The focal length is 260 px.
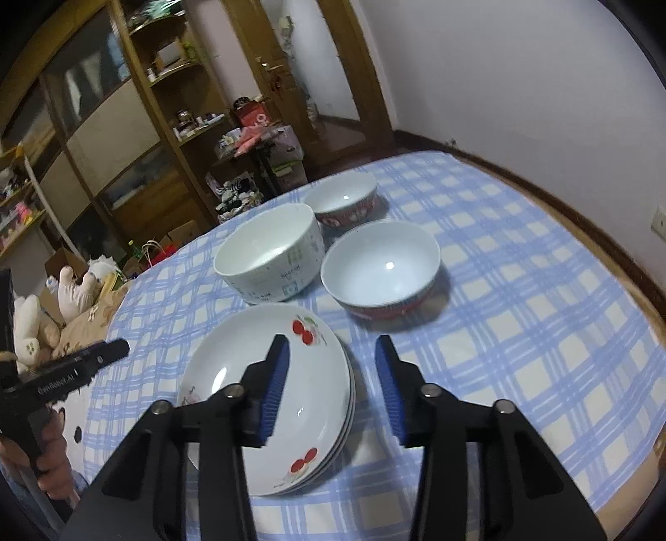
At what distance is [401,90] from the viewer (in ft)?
5.03

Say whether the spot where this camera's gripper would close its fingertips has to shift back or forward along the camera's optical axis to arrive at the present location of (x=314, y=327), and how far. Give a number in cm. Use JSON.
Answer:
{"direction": "forward", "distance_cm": 10.1}

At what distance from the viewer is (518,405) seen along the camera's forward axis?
0.465 ft

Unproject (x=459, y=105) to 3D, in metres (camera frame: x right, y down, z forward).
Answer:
(0.716, -0.965, 1.076)

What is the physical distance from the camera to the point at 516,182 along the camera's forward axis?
96.6 centimetres

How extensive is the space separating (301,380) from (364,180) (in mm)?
299

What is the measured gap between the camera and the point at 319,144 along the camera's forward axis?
1.91 metres

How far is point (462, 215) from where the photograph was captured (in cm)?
31.6

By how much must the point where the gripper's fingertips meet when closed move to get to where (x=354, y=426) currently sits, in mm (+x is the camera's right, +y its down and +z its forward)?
(17, 84, 51)

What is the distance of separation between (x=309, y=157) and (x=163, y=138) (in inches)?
47.10

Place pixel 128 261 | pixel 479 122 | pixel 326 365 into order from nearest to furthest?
pixel 326 365 < pixel 479 122 < pixel 128 261

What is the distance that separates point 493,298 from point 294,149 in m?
1.59

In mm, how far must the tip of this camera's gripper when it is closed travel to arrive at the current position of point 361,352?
104

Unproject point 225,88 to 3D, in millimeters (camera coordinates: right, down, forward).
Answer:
(-792, -1393, 1402)

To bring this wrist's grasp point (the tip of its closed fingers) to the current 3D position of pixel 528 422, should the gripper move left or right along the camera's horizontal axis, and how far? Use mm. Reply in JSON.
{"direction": "right", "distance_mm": 60}

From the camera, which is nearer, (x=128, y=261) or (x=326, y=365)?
(x=326, y=365)

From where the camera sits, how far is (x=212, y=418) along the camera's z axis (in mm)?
61

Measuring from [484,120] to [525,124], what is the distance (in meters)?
0.29

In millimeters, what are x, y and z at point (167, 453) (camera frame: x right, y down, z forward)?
(-47, 50, 48)

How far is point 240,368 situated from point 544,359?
0.30 meters

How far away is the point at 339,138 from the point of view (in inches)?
77.54

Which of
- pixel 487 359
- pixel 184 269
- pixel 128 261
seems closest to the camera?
pixel 487 359

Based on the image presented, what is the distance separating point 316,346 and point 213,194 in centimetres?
153.3

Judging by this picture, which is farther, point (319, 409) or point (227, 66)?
point (227, 66)

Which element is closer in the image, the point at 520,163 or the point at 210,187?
the point at 520,163

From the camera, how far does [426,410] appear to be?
0.07 metres

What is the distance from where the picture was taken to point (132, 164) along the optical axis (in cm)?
106.9
